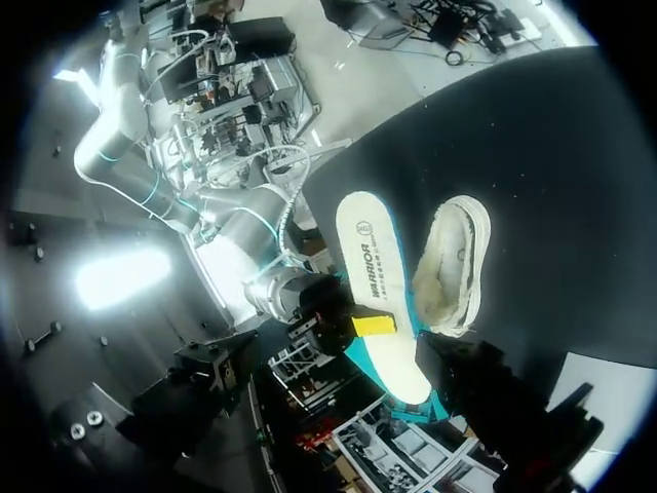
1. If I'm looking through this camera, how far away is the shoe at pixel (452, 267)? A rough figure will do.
319 millimeters
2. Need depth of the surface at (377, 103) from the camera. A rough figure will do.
1051 millimeters
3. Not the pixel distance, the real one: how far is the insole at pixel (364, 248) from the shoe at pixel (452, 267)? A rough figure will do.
216 millimeters
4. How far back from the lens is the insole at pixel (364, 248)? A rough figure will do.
182 millimeters
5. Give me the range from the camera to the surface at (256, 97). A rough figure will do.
1387 millimeters
